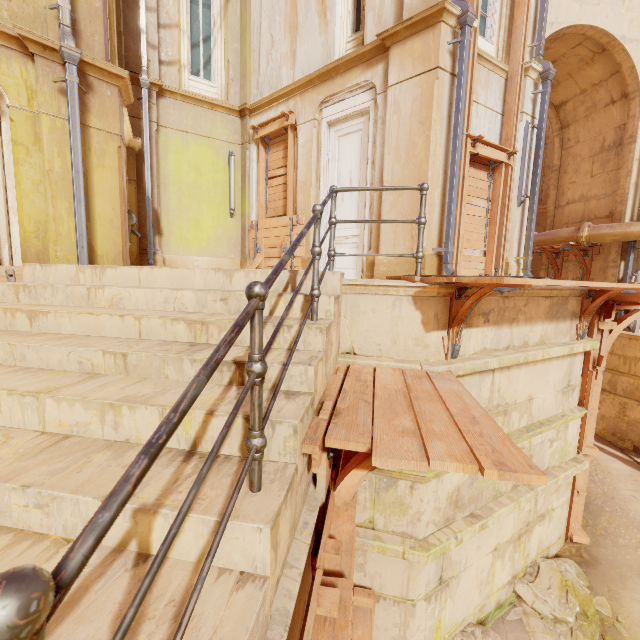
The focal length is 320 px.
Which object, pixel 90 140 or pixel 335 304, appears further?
pixel 90 140

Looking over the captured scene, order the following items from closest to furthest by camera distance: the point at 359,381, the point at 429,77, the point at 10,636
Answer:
1. the point at 10,636
2. the point at 359,381
3. the point at 429,77

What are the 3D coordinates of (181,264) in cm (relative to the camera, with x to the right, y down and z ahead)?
(-379, -152, 876)

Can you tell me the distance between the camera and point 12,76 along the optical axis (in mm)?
4305

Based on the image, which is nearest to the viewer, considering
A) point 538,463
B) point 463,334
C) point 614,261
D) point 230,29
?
point 463,334

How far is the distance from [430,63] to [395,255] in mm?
4524

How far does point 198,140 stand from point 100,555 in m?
9.59

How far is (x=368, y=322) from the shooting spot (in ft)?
12.4

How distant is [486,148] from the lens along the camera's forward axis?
652cm

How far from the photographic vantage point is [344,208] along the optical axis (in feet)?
24.6

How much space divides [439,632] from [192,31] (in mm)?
14006

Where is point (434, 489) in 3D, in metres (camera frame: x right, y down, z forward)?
(1.38, 2.04, 3.86)

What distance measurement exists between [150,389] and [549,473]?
6.21 meters

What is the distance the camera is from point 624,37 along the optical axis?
8.72m

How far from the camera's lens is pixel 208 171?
885 centimetres

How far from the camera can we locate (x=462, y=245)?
6.61m

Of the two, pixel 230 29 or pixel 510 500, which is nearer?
pixel 510 500

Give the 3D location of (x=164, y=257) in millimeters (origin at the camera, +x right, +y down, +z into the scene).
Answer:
(-4146, -1666, 8531)

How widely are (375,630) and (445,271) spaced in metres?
5.50

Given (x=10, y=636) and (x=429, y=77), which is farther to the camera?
(x=429, y=77)

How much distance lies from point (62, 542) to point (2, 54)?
20.0 ft

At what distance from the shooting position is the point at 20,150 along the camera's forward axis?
14.6ft

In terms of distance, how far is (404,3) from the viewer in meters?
6.05
